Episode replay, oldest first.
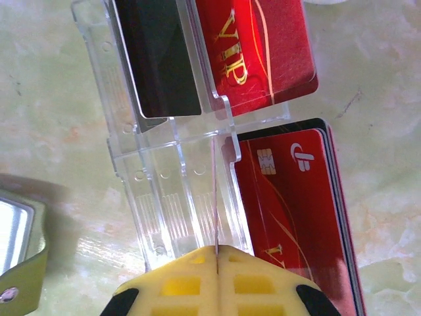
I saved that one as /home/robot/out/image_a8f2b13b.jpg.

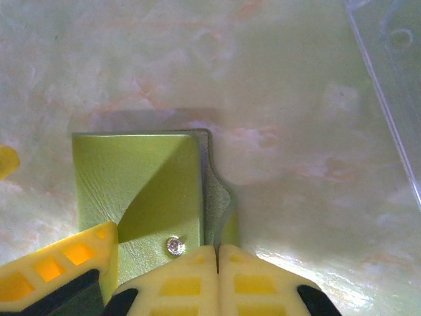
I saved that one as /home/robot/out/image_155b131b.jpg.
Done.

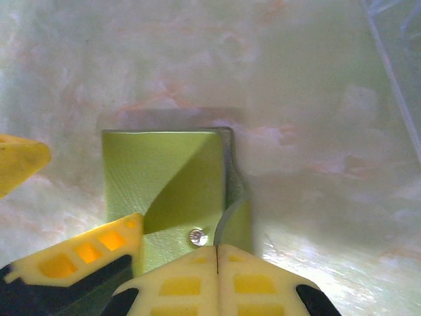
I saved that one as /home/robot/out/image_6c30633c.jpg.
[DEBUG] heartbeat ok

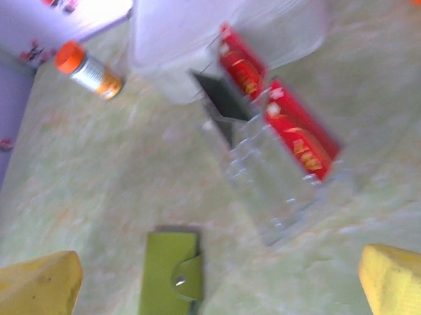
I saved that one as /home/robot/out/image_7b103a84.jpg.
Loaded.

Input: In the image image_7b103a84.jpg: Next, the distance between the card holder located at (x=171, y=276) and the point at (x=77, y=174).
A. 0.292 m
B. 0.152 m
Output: A. 0.292 m
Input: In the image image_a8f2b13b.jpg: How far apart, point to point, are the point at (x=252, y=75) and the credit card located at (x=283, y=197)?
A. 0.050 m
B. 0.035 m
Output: A. 0.050 m
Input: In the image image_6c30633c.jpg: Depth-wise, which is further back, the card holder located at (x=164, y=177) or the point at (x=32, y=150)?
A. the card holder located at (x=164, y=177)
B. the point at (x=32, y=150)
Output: B. the point at (x=32, y=150)
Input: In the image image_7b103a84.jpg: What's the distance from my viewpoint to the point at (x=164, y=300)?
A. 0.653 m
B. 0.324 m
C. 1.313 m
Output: B. 0.324 m
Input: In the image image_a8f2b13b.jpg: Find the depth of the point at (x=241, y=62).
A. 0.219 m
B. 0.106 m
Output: B. 0.106 m
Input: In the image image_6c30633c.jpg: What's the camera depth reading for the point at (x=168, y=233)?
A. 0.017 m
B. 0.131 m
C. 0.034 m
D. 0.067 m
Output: B. 0.131 m
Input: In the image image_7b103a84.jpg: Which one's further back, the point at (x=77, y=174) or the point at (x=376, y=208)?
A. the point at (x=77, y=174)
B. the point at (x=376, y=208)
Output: A. the point at (x=77, y=174)
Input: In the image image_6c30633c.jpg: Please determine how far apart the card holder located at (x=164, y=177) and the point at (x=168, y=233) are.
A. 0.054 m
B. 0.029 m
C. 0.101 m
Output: B. 0.029 m
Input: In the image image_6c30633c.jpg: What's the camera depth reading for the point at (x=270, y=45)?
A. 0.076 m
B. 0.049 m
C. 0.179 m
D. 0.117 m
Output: D. 0.117 m
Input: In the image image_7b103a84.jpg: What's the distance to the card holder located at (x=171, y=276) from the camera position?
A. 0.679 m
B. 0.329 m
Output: B. 0.329 m
